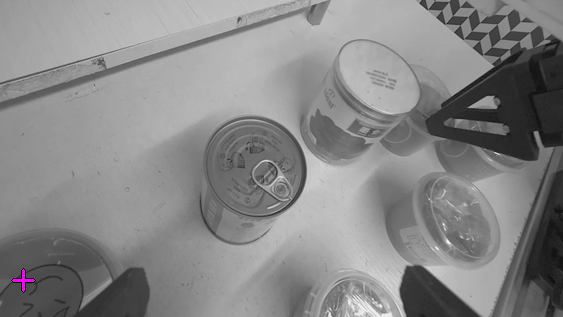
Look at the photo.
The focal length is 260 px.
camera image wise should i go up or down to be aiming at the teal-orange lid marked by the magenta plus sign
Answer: down
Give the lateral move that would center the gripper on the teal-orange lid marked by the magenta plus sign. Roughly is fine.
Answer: 11 cm to the left
